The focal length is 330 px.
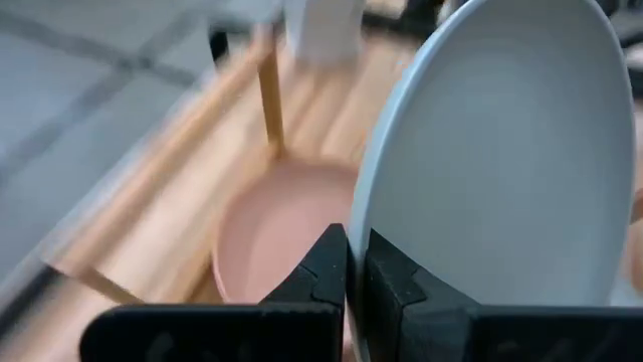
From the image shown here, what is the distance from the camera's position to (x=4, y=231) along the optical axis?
1.210 metres

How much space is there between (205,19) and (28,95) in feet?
3.426

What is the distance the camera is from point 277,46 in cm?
59.6

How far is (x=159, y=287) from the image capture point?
13.47 inches

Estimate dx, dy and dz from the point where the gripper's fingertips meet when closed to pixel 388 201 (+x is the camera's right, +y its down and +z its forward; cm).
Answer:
(1.2, -1.3, 0.3)

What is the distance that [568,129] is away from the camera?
0.518 ft

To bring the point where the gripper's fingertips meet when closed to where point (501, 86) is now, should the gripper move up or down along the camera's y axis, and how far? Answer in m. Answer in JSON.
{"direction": "up", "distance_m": 0.059}

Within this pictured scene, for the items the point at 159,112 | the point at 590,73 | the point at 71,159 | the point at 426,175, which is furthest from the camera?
the point at 159,112

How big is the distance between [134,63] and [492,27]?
82.91 inches

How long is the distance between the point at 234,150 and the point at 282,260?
0.620ft

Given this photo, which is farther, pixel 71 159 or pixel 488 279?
pixel 71 159

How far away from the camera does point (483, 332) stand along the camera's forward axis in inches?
1.42

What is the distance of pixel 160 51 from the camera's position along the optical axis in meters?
1.863

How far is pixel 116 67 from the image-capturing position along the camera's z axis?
1776mm

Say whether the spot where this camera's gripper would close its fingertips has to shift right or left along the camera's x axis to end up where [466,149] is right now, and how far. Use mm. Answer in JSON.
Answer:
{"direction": "right", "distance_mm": 48}

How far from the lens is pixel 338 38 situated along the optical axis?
1.694 ft

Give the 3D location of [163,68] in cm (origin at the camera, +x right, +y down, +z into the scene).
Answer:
(-88.6, -63.3, 178.1)

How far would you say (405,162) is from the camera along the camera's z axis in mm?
116

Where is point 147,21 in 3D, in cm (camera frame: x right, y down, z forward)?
(-112.4, -103.0, 204.7)

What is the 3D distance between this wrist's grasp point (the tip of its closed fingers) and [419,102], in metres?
0.053

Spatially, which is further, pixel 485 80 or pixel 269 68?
pixel 269 68

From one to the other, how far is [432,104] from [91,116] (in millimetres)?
1880

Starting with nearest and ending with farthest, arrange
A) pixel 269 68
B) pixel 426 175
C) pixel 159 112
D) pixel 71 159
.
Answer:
pixel 426 175, pixel 269 68, pixel 71 159, pixel 159 112

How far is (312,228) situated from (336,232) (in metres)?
0.266

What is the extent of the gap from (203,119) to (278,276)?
169 mm

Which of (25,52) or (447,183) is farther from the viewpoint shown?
(25,52)

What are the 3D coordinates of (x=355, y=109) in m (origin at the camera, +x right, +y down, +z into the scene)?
(0.048, -0.116, 0.506)
